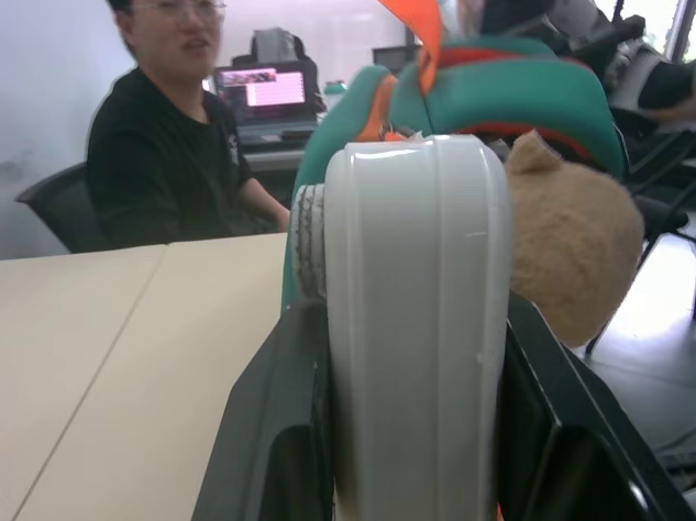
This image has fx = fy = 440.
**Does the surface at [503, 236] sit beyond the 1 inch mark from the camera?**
yes

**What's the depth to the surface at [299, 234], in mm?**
Approximately 75 millimetres.

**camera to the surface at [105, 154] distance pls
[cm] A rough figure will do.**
The camera is 82 centimetres from the surface at [105, 154].

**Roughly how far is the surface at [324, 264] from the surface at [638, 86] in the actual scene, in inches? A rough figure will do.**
That's roughly 13 inches.

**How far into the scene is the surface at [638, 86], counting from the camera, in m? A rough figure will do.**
That's 0.29 metres.

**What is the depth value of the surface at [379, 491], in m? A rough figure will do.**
That's 0.07 metres.

